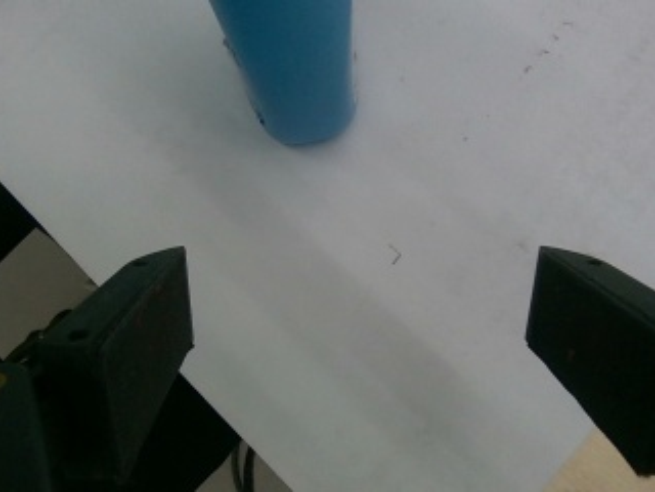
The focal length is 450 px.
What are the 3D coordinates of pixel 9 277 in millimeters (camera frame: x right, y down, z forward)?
(-657, 65, 902)

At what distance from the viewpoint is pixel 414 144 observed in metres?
0.203

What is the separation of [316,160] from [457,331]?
97 mm

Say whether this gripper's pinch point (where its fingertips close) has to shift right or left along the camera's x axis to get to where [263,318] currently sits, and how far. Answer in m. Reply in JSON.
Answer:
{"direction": "left", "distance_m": 0.035}

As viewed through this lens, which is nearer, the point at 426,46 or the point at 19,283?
the point at 426,46

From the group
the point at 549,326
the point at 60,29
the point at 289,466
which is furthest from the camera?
the point at 60,29

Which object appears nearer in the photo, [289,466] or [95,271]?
[289,466]

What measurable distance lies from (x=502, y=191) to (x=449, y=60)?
67mm

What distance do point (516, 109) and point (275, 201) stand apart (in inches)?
4.63

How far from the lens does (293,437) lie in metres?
0.185

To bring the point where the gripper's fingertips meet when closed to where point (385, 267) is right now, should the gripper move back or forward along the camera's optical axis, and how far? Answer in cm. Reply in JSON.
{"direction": "forward", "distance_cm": 8.2}

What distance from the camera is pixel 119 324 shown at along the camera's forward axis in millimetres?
69

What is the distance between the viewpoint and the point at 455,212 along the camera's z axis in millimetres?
196

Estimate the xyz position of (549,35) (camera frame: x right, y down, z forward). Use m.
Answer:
(0.104, -0.098, 0.208)

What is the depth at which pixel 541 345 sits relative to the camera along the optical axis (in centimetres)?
10.1

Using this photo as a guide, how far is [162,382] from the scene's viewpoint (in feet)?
0.281

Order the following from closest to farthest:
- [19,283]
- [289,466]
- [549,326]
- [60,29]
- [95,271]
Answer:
1. [549,326]
2. [289,466]
3. [95,271]
4. [60,29]
5. [19,283]

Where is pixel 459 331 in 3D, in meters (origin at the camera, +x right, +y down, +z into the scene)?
(0.055, 0.036, 0.188)

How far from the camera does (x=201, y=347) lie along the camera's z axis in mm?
194

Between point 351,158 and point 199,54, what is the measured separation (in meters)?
0.093

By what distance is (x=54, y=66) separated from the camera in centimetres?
22.3

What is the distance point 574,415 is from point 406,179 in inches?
4.68

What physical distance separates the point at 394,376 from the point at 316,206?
3.19 inches

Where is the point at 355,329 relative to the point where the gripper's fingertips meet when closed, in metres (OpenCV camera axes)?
(0.005, 0.029, 0.078)

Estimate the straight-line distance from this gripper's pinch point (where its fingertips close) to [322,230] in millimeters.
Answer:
88

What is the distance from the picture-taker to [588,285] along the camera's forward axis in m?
0.084

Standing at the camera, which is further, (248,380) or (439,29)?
(439,29)
